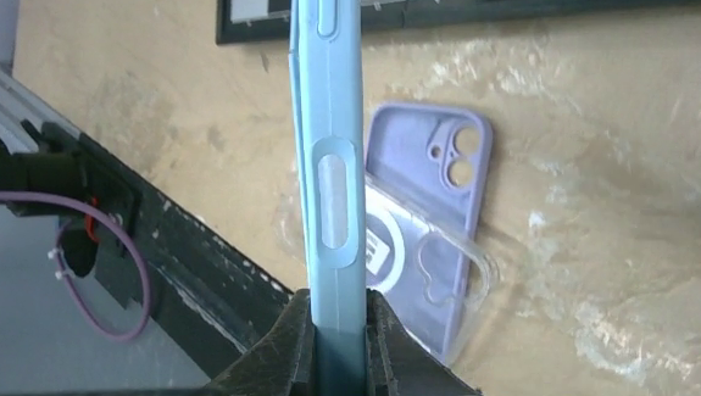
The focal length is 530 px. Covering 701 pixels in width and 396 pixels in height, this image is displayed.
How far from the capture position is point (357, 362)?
111 millimetres

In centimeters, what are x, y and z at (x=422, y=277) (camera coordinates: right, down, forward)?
(4.0, 4.5, 29.7)

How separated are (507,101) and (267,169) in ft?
0.595

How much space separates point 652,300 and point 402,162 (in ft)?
0.482

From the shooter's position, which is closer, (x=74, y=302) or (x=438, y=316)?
(x=438, y=316)

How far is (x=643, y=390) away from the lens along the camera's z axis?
0.789 feet

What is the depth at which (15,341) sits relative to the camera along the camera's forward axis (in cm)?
68.1

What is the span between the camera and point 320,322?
0.358ft

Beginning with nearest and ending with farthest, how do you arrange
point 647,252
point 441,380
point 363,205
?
point 441,380
point 363,205
point 647,252

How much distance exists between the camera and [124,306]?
50.5 cm

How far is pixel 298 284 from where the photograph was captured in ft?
1.221

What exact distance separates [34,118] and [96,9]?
0.585 ft

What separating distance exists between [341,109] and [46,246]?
0.623 m

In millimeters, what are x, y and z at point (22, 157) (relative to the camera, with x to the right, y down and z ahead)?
(-302, -37, 486)

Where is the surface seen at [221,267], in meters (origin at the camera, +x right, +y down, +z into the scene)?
(-0.104, 0.056, 0.421)

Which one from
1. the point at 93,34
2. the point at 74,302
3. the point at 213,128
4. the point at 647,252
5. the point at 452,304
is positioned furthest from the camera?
the point at 74,302

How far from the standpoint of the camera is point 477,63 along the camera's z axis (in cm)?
28.7

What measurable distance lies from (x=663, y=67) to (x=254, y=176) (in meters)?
0.267

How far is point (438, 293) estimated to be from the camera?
11.61 inches

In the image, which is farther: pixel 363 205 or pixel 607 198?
pixel 607 198

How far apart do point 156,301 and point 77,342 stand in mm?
173

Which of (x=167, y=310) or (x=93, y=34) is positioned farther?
(x=93, y=34)

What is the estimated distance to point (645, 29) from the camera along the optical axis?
9.38 inches
